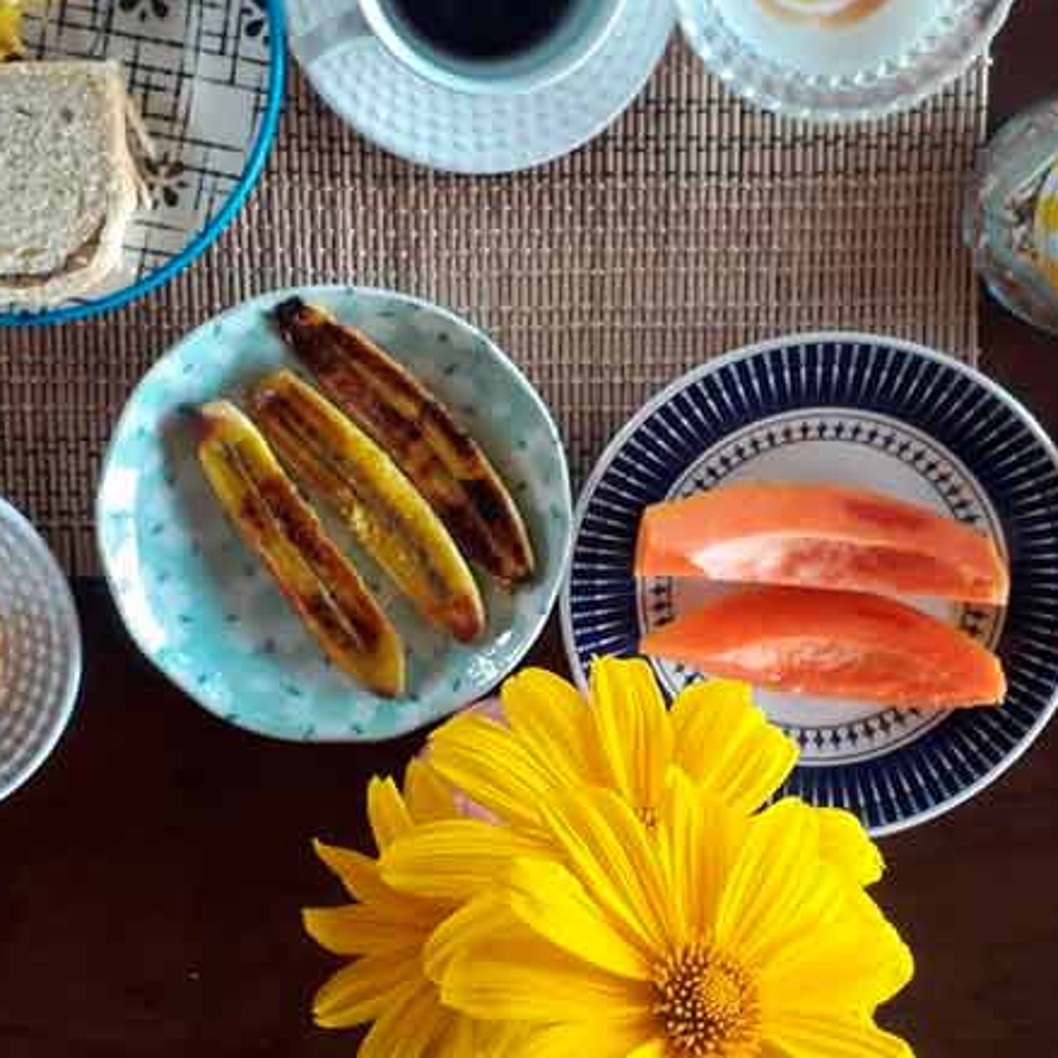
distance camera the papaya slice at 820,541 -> 84.4 cm
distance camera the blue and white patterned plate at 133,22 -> 83.5 cm
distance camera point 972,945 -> 90.9 cm
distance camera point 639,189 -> 87.3 cm
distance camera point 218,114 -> 83.6 cm
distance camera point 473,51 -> 81.2 cm
